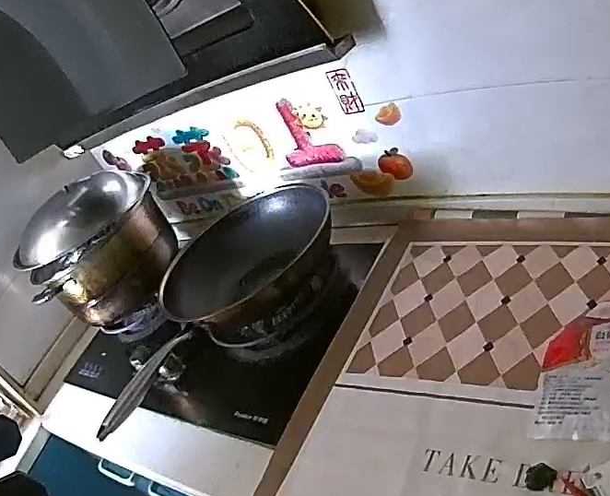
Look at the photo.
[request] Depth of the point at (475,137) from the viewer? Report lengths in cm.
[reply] Depth: 81.8 centimetres.
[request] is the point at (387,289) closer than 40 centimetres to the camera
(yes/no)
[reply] no
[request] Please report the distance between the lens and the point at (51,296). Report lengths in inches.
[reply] That's 40.3 inches.
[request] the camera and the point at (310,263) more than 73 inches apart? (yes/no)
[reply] no
